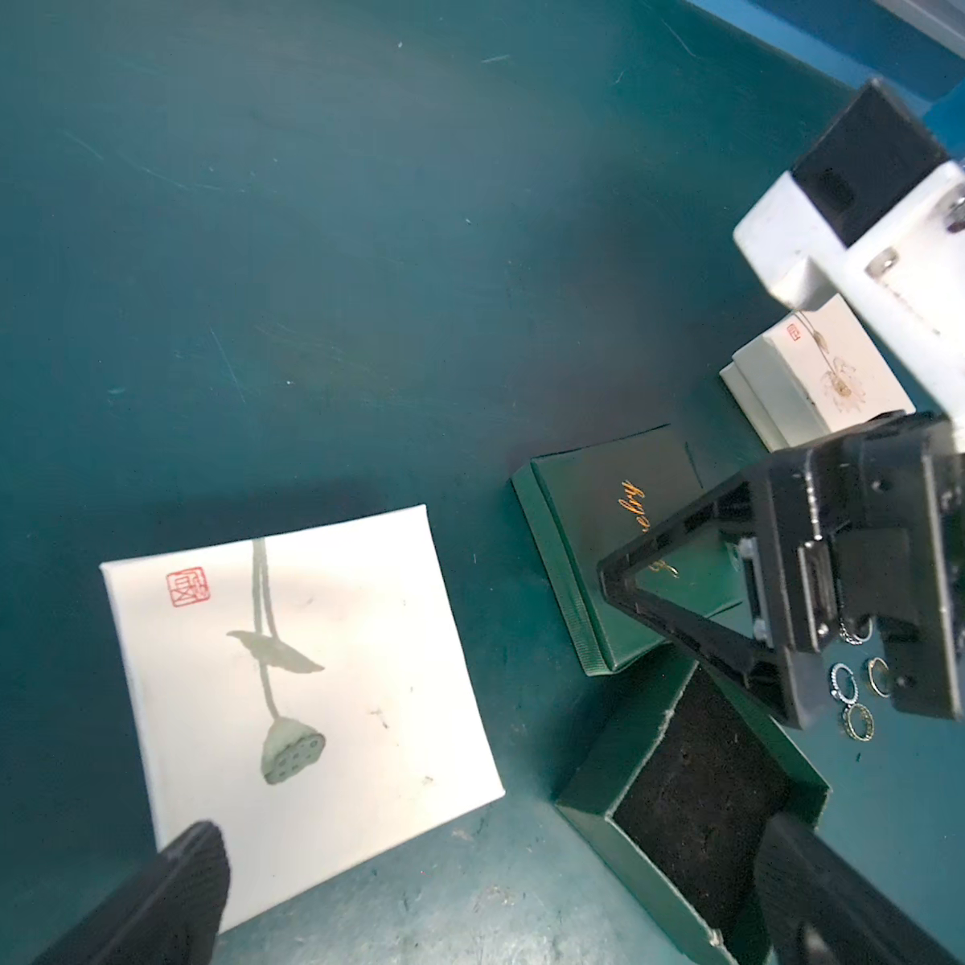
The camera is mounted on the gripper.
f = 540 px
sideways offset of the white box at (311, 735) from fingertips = Left by 5 cm
